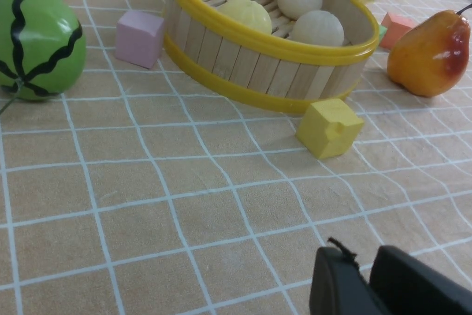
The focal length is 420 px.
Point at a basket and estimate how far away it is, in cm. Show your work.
Pixel: (277, 73)
Edges: (169, 56), (369, 56)
Span in pixels = 369 - 169 = 200 px
Physical span ≈ 18.1 cm
Distance = focal length · physical span / span in pixels = 420 · 18.1 / 200 = 38.0 cm
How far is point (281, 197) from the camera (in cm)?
30.0
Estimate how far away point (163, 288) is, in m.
0.229
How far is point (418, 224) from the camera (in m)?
0.316
